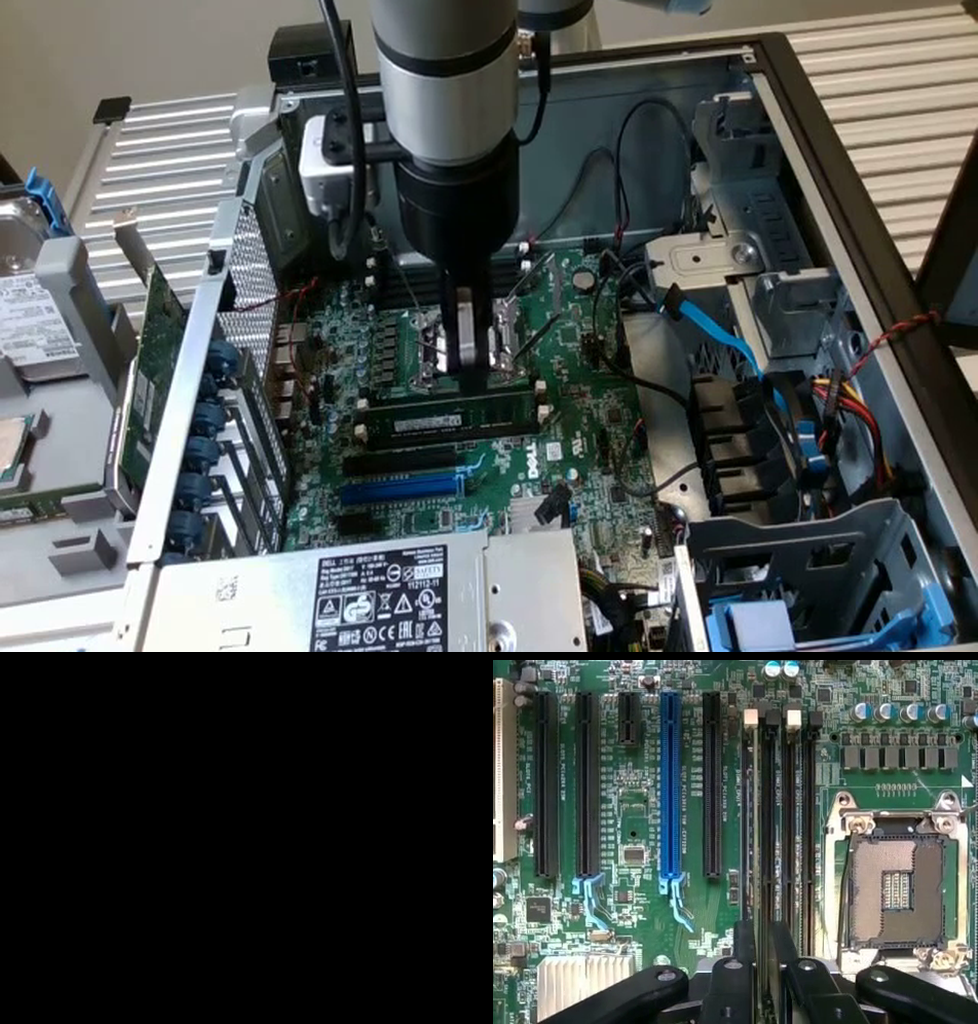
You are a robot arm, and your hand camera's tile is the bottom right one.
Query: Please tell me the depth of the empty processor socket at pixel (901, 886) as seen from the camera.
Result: 20.9cm
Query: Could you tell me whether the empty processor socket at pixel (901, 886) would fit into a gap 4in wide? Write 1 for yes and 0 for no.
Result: 1
